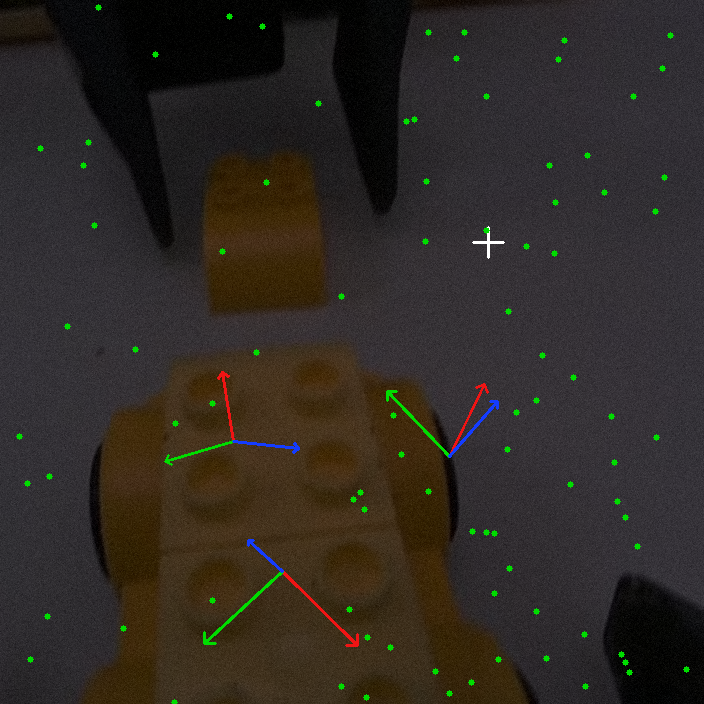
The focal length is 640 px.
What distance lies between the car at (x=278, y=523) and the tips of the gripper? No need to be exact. approximately 2 cm
